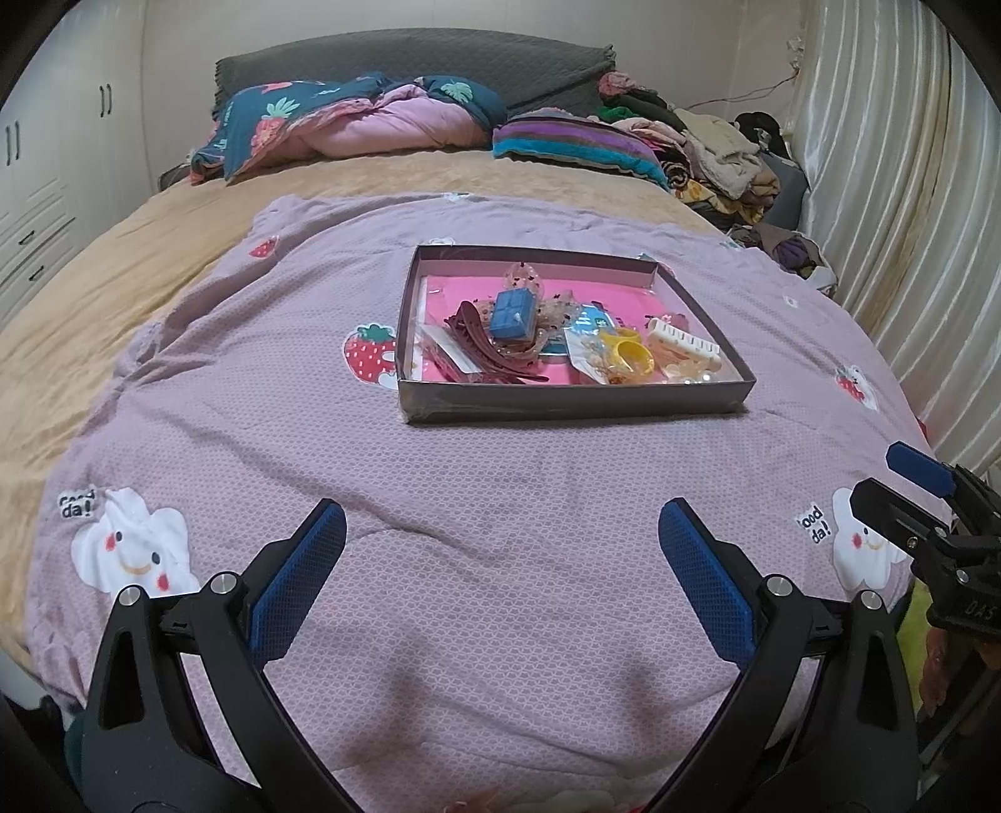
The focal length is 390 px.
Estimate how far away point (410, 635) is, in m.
0.163
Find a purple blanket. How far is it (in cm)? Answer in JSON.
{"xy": [502, 628], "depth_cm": 17.3}
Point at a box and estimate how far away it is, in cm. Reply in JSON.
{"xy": [446, 275], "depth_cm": 42.2}
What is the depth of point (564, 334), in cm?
32.6
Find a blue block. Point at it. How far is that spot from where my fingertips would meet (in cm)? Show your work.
Where the fingertips would meet: pixel (498, 499), depth: about 13.1 cm
Blue block: pixel (512, 323), depth: about 30.0 cm
Ahead = object depth - fingertip depth = 30.0 - 13.1 = 16.9 cm
Right of the fingertips: about 1.0 cm
Down from the fingertips: about -9.5 cm
Straight-line distance = sqrt(ahead^2 + right^2 + down^2) = sqrt(16.9^2 + 1.0^2 + (-9.5)^2) = 19.4 cm
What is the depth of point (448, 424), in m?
0.269
